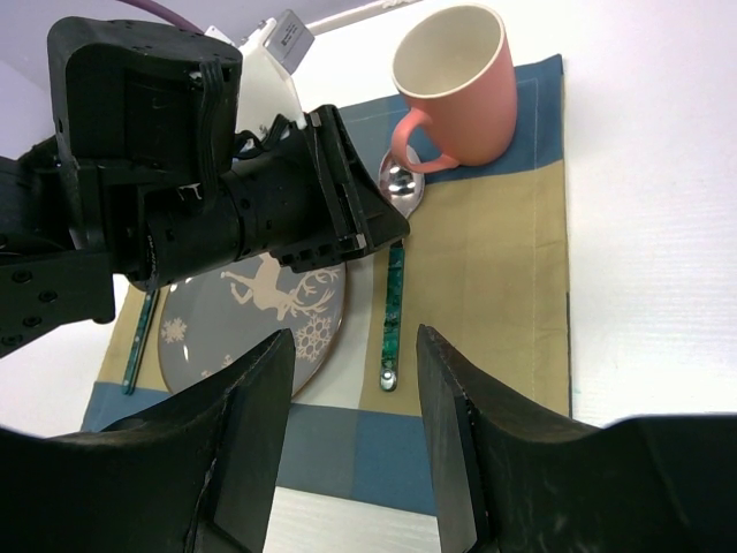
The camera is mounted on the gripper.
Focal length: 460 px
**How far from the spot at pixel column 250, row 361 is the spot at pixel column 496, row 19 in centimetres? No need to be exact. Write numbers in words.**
twenty-nine centimetres

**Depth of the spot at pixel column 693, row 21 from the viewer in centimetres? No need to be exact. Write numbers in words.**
thirty-four centimetres

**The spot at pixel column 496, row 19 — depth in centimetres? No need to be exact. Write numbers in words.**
thirty centimetres

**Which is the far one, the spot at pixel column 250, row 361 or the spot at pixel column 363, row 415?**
the spot at pixel column 363, row 415

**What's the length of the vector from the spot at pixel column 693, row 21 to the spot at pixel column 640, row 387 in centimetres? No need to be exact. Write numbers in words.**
twenty-eight centimetres

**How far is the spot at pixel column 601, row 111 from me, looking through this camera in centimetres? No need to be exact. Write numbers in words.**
thirty-five centimetres

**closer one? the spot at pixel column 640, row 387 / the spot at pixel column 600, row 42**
the spot at pixel column 640, row 387

